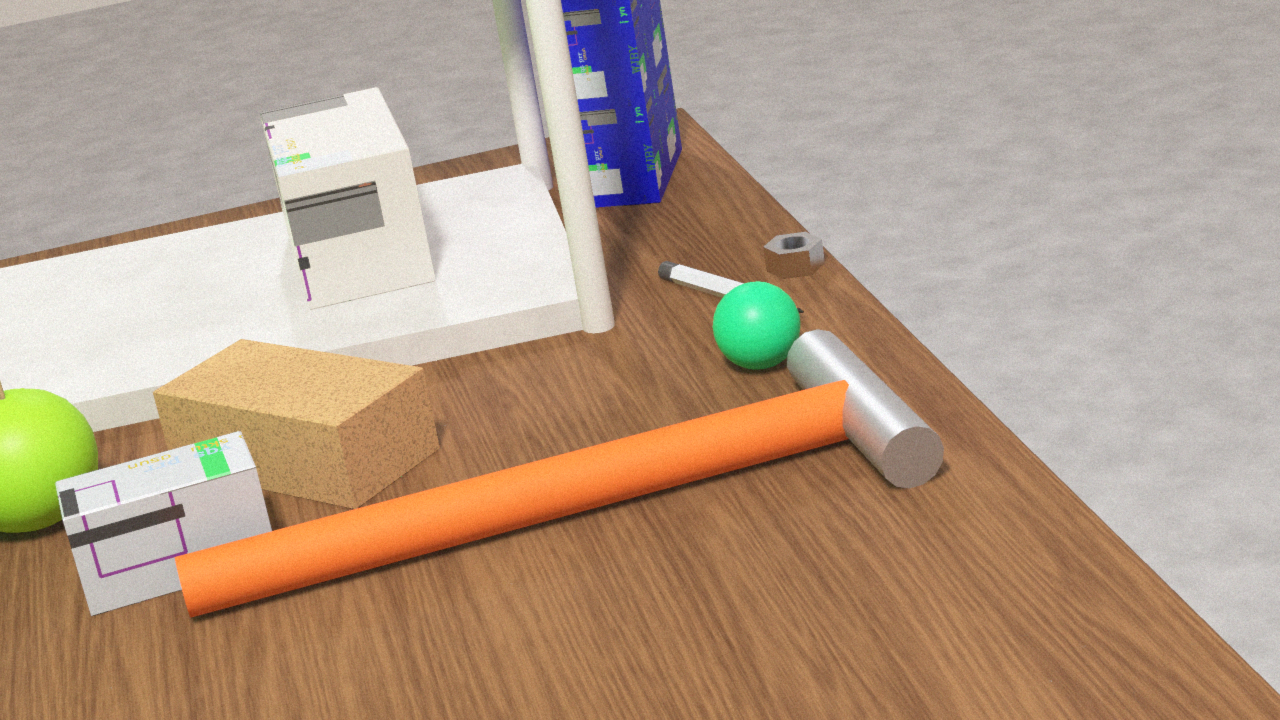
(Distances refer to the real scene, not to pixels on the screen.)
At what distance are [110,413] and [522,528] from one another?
25.7cm

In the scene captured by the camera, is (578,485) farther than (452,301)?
No

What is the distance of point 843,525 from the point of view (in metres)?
0.834

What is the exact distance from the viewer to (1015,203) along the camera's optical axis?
331.6cm

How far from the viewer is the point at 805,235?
1.079 metres

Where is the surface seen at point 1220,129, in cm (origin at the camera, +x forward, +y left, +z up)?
(347.7, -94.4, 37.5)

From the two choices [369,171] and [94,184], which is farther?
[94,184]

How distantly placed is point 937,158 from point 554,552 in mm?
2783

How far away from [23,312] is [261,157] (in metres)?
3.019

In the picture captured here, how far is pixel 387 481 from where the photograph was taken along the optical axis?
36.27 inches

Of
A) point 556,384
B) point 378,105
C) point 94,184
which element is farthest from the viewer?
point 94,184

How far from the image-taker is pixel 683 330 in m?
1.028

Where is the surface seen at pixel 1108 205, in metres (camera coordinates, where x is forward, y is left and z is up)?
(3.253, -0.713, 0.235)

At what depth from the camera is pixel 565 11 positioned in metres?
1.152

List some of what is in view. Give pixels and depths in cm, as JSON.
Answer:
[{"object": "ball", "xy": [756, 325], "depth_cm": 95.1}, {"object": "nut", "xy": [794, 255], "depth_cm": 106.1}]

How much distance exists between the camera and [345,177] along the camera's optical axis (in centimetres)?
105.6

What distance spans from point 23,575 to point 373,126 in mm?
315

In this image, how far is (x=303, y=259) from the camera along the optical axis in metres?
1.067
